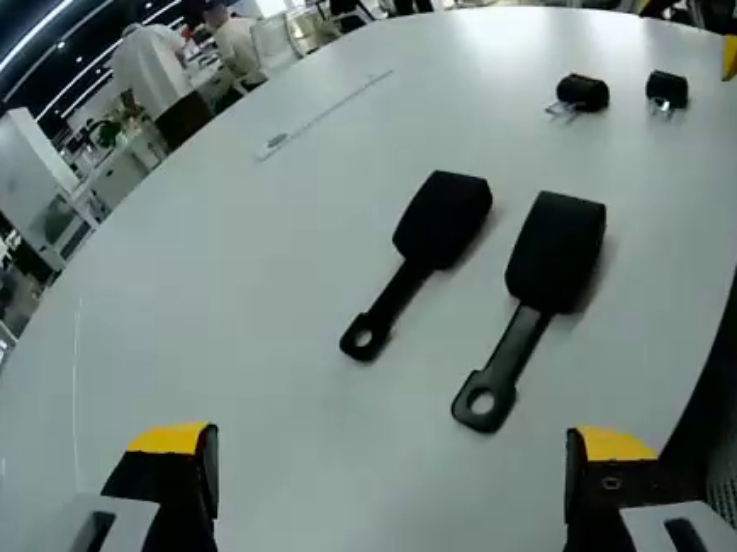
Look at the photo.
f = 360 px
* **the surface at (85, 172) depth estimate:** 2.328 meters.
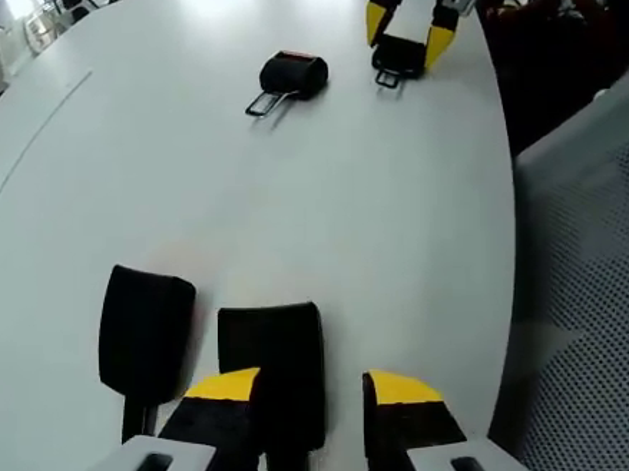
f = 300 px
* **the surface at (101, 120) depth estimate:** 0.256 meters.
